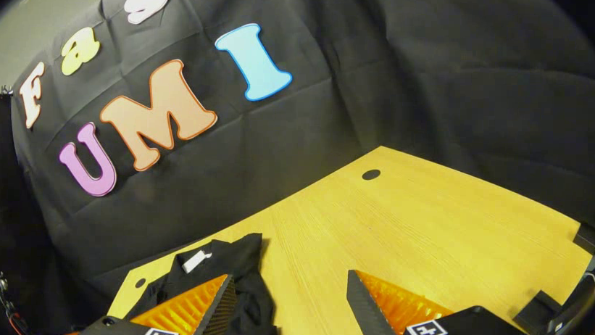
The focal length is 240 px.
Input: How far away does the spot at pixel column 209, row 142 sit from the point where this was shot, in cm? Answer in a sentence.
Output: Seen from the camera, the spot at pixel column 209, row 142 lies at a depth of 71.1 centimetres.
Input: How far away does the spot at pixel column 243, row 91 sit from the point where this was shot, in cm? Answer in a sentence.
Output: Seen from the camera, the spot at pixel column 243, row 91 lies at a depth of 68.7 centimetres.
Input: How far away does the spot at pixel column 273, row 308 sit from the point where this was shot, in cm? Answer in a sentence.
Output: Seen from the camera, the spot at pixel column 273, row 308 lies at a depth of 31.9 centimetres.
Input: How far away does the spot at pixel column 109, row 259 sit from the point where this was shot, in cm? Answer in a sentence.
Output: Seen from the camera, the spot at pixel column 109, row 259 lies at a depth of 70.8 centimetres.
